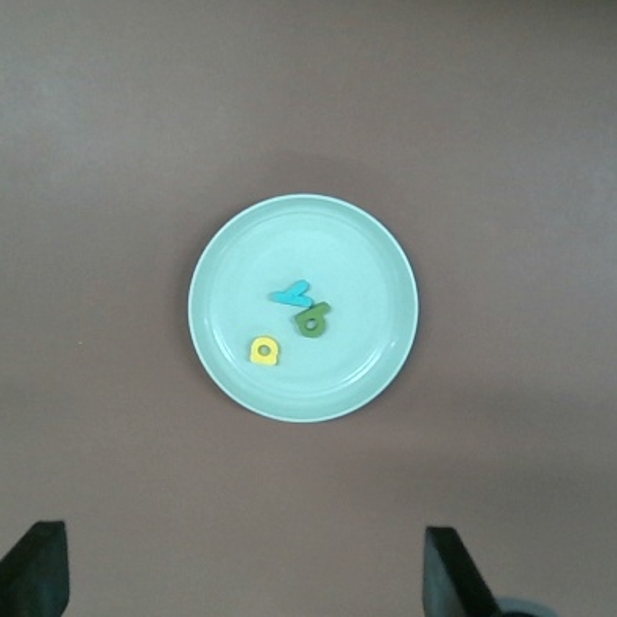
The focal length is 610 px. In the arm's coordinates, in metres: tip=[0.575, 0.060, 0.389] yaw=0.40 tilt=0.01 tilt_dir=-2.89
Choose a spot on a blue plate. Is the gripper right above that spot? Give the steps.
Blue plate: pixel (316, 240)
Spot straight below the gripper: (281, 335)
Gap right in the image: about 0.032 m
Gap up in the image: about 0.084 m
Image right, in the arm's axes = (cos(yaw), sin(yaw)) = (cos(0.40), sin(0.40)) = (0.921, 0.389)
Image up, in the arm's axes = (-sin(yaw), cos(yaw)) = (-0.389, 0.921)
Move = gap right * image right + gap up * image up = 0.032 * (0.921, 0.389) + 0.084 * (-0.389, 0.921) = (-0.003, 0.090) m
Goal = tip + move = (0.575, 0.060) + (-0.003, 0.090) = (0.572, 0.150) m
Length of the move = sqrt((-0.003)^2 + 0.090^2) = 0.090 m
Lined up (within 0.02 m)? 0.090 >= 0.02, so no
